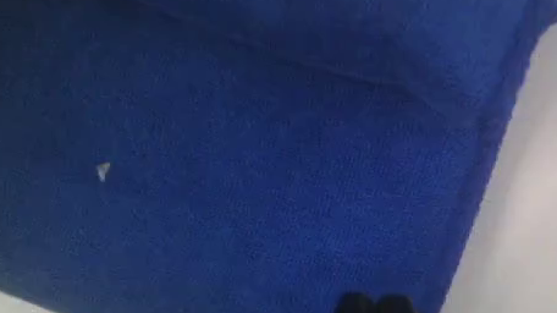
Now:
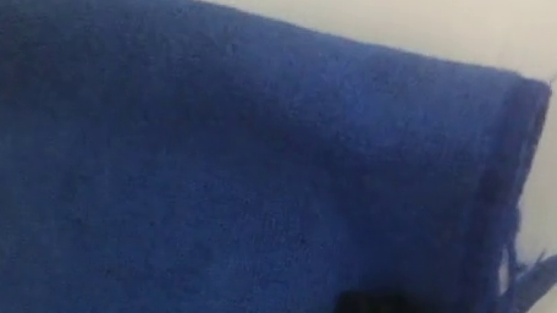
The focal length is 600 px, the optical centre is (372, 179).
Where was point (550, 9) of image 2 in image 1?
out of view
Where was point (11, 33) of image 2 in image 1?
out of view
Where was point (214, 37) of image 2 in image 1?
out of view
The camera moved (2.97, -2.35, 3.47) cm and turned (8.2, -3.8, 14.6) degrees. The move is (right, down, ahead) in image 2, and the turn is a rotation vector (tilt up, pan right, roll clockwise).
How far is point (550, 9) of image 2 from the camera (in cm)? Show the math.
Match in image 1: out of view, so can't triangulate
Estimated depth ≈ 12.8 cm
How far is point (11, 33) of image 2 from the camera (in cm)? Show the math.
Match in image 1: out of view, so can't triangulate
Estimated depth ≈ 12.8 cm
